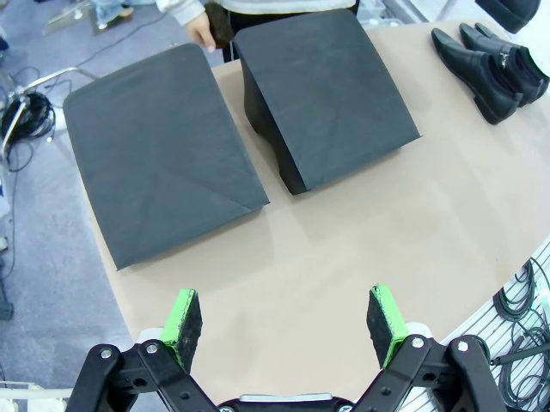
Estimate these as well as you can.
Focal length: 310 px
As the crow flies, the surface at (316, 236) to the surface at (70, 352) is 132.8 centimeters.
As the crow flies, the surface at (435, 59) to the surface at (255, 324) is 65.9 centimeters.
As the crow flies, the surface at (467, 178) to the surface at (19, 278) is 180.0 centimeters.
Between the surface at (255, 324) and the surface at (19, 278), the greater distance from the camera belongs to the surface at (19, 278).
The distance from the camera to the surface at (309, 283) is 43.0 centimeters.
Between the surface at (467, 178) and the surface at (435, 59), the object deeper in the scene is the surface at (435, 59).
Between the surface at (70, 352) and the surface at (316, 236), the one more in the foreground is the surface at (316, 236).
